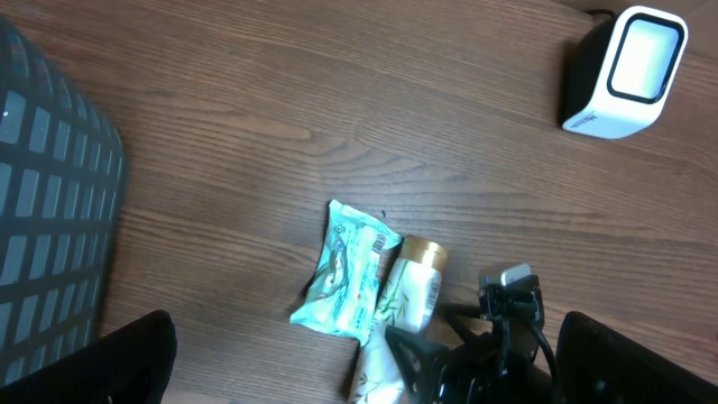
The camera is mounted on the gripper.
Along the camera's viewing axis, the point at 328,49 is 40.4 centimeters out.
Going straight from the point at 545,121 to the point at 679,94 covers 21.1 centimeters.
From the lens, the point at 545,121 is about 44.6 centimeters away.
